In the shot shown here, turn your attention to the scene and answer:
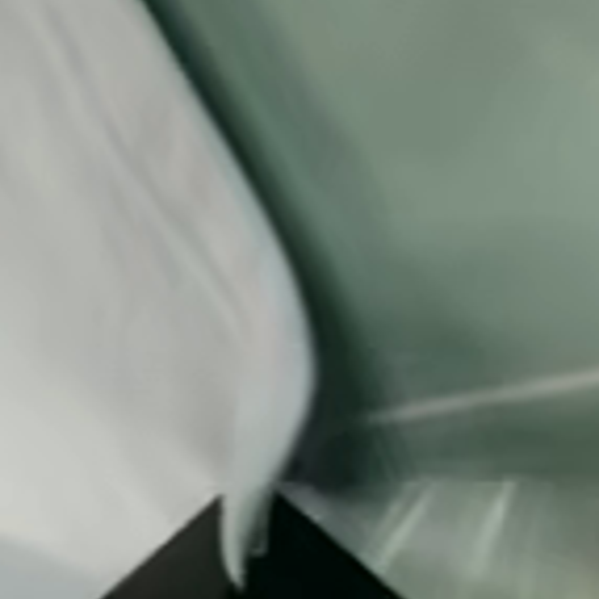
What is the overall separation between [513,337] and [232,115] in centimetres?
5.0

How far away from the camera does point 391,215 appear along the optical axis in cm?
13.1

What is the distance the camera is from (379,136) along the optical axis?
122mm

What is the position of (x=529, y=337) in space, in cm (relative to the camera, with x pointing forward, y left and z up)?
(13.2, -3.1, -0.5)

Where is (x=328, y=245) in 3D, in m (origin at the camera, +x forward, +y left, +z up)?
(0.141, -0.004, 0.008)

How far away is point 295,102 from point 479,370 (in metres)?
0.047

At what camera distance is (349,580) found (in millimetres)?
145

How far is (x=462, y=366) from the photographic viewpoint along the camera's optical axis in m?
0.142

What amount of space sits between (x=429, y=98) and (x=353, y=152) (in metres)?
0.016

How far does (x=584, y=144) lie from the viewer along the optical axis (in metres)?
0.112

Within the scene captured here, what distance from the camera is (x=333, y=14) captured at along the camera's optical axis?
118 millimetres

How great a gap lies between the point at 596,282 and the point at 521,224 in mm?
12

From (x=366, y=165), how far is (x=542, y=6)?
32 mm

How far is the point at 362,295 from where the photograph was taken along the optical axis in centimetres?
14.3

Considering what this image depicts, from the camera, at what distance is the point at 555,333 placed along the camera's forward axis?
0.426 ft

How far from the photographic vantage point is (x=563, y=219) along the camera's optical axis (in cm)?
11.9

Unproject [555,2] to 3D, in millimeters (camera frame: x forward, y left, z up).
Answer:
(104, -27, 31)
